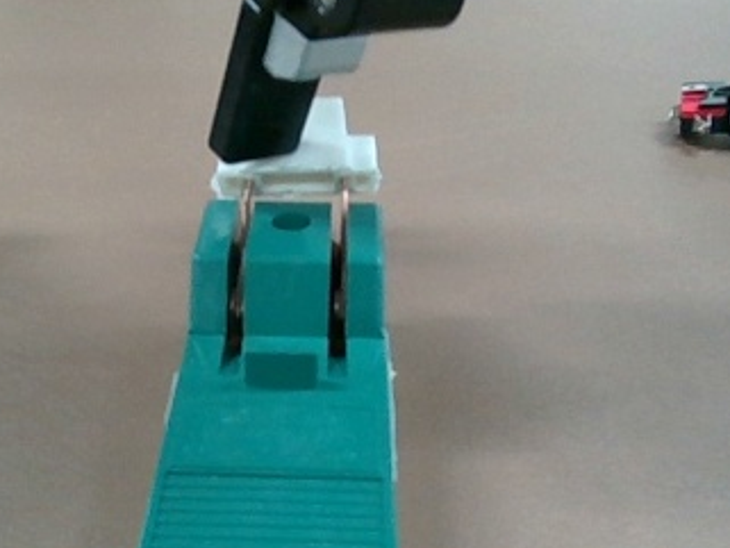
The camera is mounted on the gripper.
Q1. Point (392,92) vs point (501,194): how much deeper into the scene is the first?
A1. by 3.4 inches

Q2. Compute the depth of point (633,533) in camera coordinates.
A2. 7.3 inches or so.

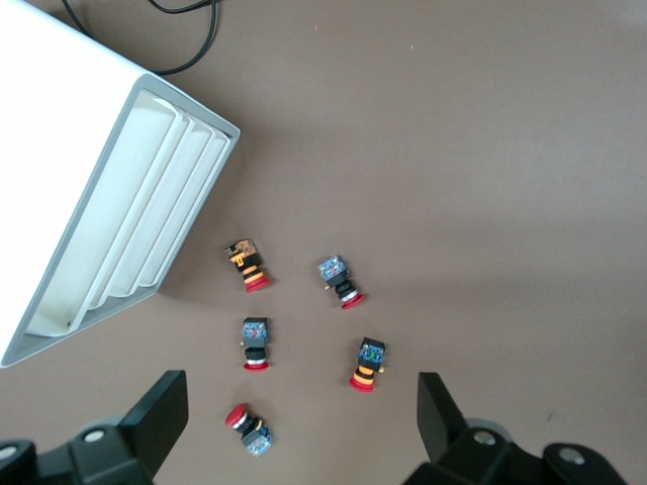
Q3. Point (135,143) vs point (163,416): how much deeper into the scene is the first?
A3. by 9.3 inches

Q4. Compute the depth of point (53,266) in camera coordinates.
A4. 13.2 inches or so.

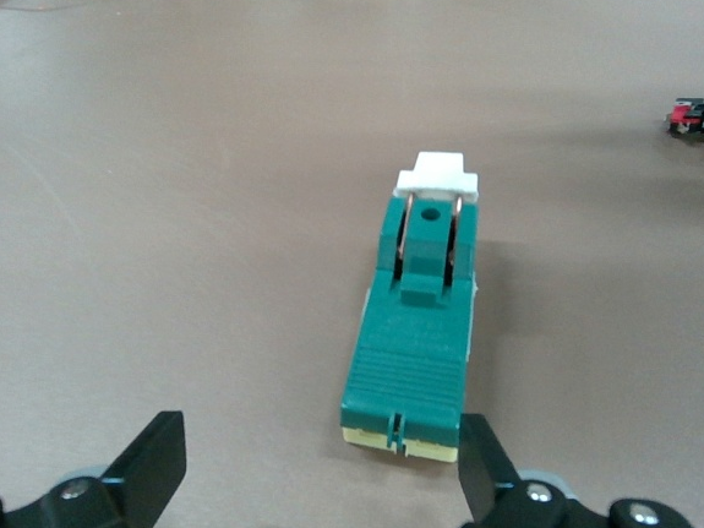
Q5. Point (512,136) vs point (0,440): how much deeper into the scene is the first?
A5. by 5.4 inches

Q6. Compute the depth of point (415,288) in camera coordinates.
A6. 7.7 inches or so.

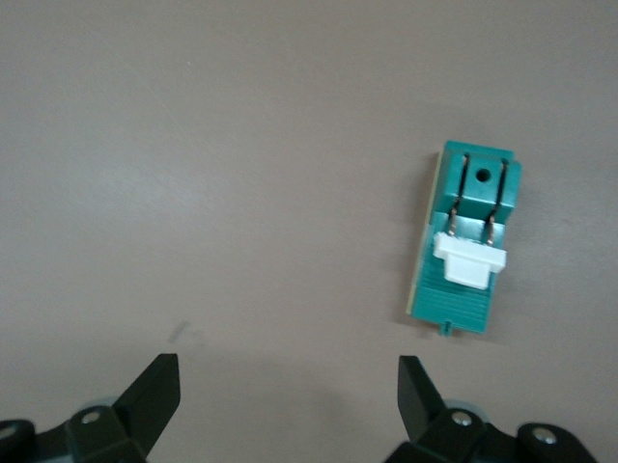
Q7. Compute the depth of point (109,312) in camera coordinates.
A7. 11.3 inches or so.

